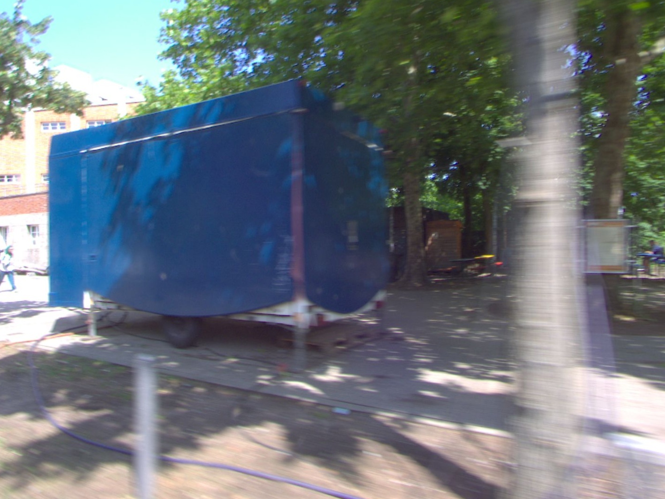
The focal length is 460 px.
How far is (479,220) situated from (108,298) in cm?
2122

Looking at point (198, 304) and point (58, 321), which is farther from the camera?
point (58, 321)

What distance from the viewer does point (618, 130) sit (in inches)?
323

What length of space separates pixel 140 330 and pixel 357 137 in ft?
14.8

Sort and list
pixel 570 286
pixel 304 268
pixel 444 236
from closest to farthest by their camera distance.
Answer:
pixel 570 286
pixel 304 268
pixel 444 236

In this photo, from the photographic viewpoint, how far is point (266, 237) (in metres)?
5.01

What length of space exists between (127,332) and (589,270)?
6475 millimetres

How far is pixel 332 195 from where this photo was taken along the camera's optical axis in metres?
5.41

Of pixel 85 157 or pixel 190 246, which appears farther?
pixel 85 157

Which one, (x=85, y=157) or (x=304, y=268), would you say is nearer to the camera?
(x=304, y=268)

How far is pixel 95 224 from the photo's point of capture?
639cm

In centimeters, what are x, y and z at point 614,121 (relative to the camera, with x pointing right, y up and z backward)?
(484, 212, -824)

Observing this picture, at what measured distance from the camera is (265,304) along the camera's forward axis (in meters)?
5.00

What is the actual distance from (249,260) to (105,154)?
9.52 feet

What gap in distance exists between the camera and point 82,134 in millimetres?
6560

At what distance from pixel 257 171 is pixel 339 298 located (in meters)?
1.71

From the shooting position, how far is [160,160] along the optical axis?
578 centimetres

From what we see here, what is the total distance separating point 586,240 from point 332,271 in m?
3.13

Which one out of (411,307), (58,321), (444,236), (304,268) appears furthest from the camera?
(444,236)

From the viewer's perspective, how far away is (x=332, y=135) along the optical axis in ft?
18.0

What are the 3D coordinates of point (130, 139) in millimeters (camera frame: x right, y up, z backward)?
(-2727, 1421, -6040)

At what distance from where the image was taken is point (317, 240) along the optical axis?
507 centimetres

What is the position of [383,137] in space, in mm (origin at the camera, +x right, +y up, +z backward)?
(748, 1618, -6963)
